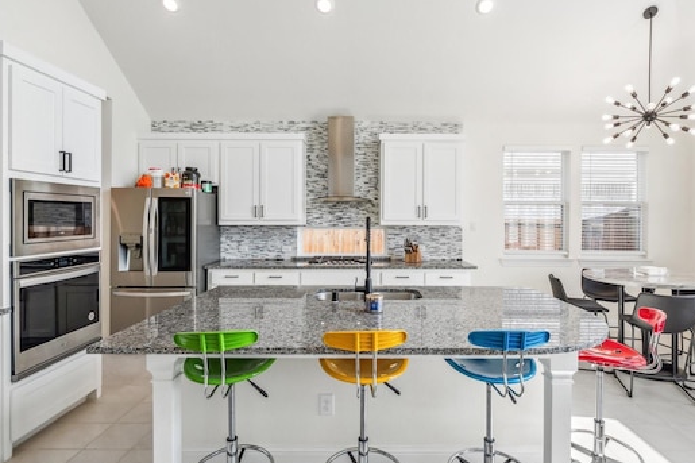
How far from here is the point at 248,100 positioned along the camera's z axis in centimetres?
522

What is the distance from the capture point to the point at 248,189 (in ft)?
16.7

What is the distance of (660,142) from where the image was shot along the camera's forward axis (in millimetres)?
5650

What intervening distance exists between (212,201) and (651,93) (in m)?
5.02

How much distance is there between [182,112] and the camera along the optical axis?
5375 mm

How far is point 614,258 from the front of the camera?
5.67 m

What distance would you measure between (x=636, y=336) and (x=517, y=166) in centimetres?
243

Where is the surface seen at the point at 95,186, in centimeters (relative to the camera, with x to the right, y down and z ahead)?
(-188, -33, 330)

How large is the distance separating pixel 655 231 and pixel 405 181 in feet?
10.7

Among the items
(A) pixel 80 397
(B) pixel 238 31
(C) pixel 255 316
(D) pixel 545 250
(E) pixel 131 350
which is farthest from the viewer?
(D) pixel 545 250

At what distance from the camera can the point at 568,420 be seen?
2.02 m

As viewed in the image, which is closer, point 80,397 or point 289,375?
point 289,375

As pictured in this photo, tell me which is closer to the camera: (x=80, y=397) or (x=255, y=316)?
(x=255, y=316)

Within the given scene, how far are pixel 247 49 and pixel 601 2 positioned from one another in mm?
3393

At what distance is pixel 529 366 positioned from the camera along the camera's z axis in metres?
2.00

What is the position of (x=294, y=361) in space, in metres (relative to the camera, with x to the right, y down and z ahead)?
(-0.29, 0.70, 2.39)

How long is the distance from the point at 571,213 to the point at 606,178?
25.0 inches

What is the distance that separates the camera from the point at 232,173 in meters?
5.07

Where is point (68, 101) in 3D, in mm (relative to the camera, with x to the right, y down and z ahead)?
(-1879, -867, 3002)

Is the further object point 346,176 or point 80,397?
point 346,176

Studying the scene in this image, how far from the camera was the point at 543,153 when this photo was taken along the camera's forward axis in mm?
5765

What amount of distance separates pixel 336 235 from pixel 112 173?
2.55 metres

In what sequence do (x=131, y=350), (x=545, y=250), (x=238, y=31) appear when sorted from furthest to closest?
(x=545, y=250)
(x=238, y=31)
(x=131, y=350)
